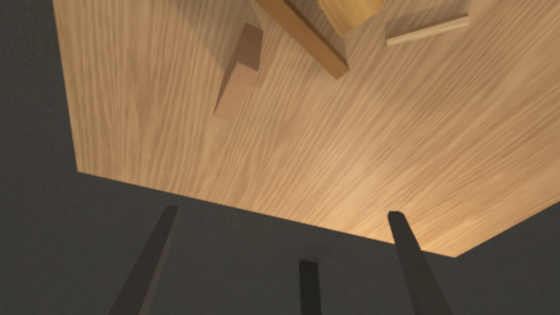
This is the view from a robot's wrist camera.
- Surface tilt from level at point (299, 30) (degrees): 0
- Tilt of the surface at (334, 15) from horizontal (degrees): 0
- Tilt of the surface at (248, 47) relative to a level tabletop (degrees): 90
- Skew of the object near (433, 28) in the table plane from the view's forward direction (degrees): 71
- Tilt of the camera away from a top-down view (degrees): 46
